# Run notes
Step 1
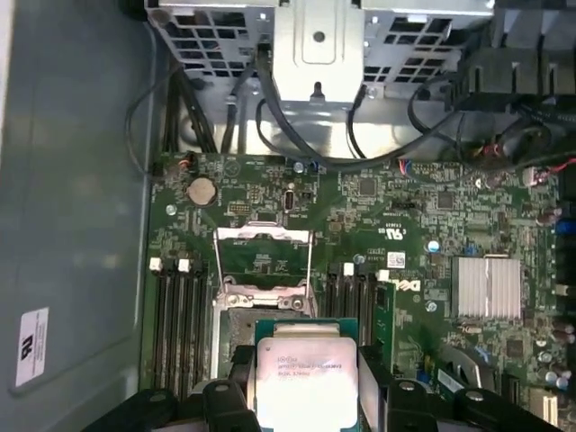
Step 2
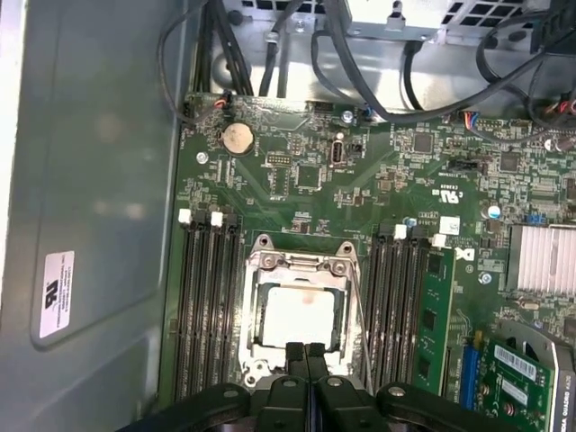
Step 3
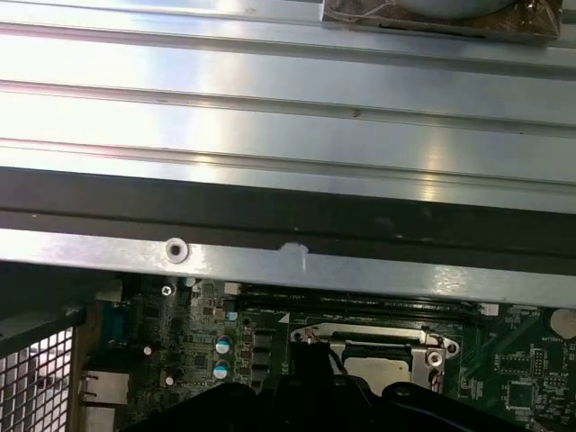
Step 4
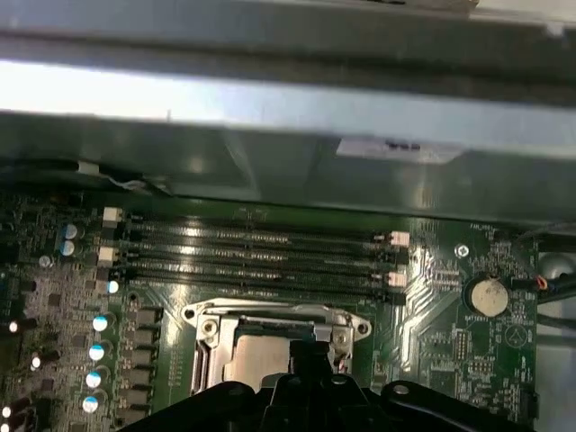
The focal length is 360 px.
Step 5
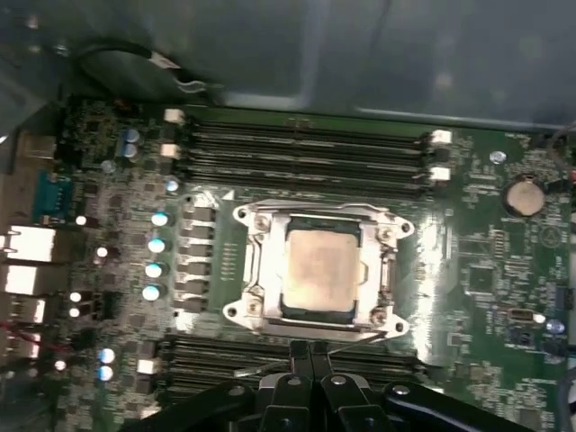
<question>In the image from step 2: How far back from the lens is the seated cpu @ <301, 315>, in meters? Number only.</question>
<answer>0.230</answer>
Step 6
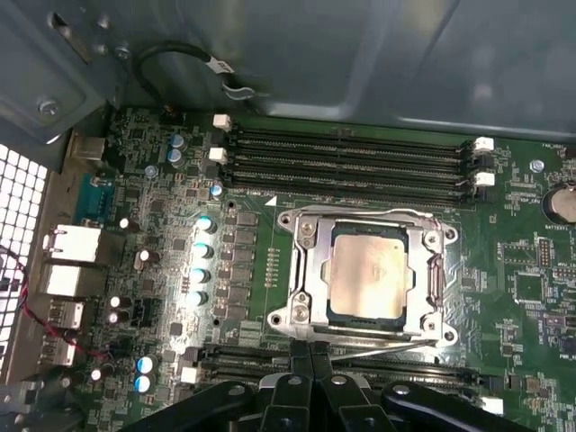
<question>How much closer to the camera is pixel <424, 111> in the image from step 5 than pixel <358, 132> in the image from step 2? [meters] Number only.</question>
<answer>0.038</answer>
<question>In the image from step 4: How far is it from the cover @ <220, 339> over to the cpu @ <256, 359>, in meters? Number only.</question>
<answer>0.021</answer>
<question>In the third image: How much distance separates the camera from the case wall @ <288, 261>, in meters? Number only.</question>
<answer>0.069</answer>
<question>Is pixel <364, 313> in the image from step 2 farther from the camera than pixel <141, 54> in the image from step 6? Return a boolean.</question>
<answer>true</answer>
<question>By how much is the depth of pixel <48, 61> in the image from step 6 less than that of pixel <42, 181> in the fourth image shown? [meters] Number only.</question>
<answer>0.043</answer>
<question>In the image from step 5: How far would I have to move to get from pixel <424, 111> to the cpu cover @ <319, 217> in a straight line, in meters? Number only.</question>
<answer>0.084</answer>
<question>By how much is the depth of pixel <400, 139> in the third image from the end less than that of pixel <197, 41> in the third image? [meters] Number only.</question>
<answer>0.195</answer>
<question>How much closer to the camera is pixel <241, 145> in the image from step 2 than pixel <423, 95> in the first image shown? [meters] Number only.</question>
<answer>0.053</answer>
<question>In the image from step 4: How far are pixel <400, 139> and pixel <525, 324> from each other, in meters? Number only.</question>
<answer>0.197</answer>
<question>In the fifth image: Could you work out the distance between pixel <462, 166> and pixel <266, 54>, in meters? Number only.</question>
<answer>0.129</answer>
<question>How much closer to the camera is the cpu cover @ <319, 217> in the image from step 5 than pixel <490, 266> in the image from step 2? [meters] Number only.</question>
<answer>0.035</answer>
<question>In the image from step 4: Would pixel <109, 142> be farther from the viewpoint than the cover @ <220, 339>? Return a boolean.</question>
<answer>false</answer>
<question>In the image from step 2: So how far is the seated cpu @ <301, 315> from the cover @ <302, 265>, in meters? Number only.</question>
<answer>0.032</answer>
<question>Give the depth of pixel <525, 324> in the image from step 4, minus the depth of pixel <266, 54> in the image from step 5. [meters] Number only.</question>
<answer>0.033</answer>
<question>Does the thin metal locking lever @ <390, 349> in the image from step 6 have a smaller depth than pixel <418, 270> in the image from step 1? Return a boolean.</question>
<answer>true</answer>
